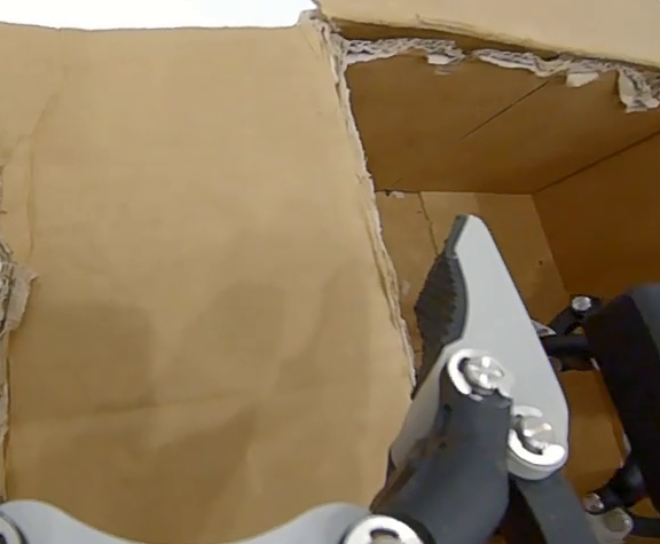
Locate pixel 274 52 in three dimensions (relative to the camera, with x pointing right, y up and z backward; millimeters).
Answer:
(-17, 73, -177)

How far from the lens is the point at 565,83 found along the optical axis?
0.305 meters

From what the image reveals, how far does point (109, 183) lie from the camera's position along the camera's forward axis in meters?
0.138

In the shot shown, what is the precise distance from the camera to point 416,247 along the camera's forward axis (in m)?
0.404

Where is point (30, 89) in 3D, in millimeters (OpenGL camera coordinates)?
(-82, 50, -135)

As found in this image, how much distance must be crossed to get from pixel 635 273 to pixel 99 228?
389mm

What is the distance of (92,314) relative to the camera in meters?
0.130

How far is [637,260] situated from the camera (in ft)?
1.389

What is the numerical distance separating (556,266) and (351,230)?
338mm

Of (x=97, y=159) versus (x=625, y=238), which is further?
(x=625, y=238)

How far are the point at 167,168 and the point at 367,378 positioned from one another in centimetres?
7.9

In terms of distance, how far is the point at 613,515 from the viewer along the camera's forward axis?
10.98 inches

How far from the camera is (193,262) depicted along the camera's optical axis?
14.3cm

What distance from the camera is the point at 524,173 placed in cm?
42.7

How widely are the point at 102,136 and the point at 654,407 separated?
0.586 feet

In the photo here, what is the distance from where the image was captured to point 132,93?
0.486 feet

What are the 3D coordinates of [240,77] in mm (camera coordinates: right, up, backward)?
(-27, 61, -168)

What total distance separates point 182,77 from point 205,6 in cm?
25.3

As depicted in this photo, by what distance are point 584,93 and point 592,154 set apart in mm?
107
